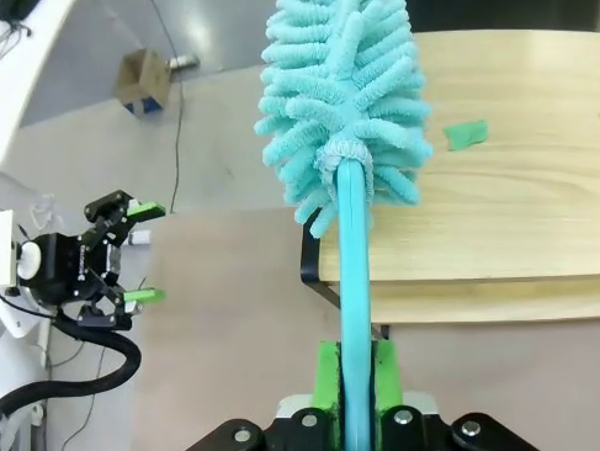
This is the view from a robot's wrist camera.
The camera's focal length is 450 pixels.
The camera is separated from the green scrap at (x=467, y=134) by 27.5 cm.
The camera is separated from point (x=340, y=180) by 15.1 cm.
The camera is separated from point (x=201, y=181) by 193.6 cm.
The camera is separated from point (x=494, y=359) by 51.7 cm.
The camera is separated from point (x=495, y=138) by 26.8 cm.
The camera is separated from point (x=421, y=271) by 25.6 cm.
